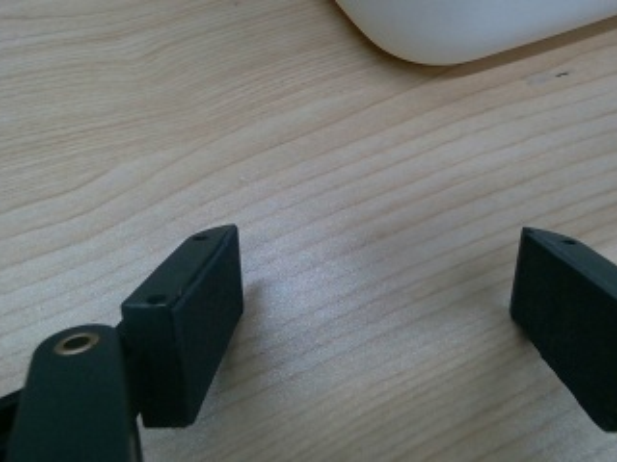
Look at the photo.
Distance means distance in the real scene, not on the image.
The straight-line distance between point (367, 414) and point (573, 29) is 16.1 centimetres.
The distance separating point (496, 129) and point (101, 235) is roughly 12.3 centimetres.
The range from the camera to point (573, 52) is 14.7 centimetres.
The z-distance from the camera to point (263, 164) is 12.8 centimetres.
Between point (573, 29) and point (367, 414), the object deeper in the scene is point (573, 29).
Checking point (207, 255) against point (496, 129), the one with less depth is point (207, 255).
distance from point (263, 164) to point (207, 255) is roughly 5.4 centimetres
